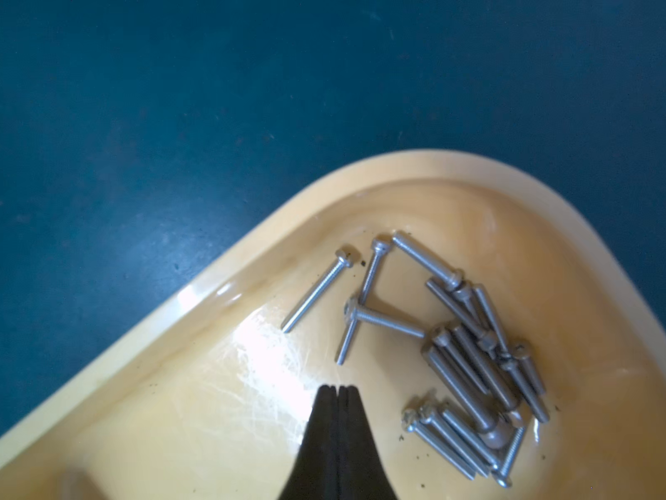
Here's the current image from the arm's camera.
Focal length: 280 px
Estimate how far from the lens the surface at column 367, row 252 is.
Approximately 13.0 centimeters

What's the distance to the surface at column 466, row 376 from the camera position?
Approximately 13.3 centimeters

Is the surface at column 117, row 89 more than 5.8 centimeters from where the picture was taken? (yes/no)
Yes

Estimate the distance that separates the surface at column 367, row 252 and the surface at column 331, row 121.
Approximately 5.9 centimeters

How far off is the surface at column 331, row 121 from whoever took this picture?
Approximately 12.9 centimeters

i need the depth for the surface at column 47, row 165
Approximately 12.9 centimeters

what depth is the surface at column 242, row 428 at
Approximately 13.6 centimeters

